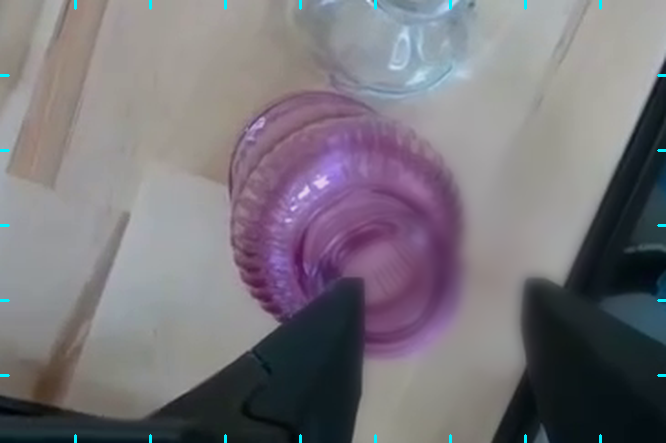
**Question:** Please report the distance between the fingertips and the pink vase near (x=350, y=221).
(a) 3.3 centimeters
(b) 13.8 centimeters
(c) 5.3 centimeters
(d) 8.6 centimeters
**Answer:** (a)

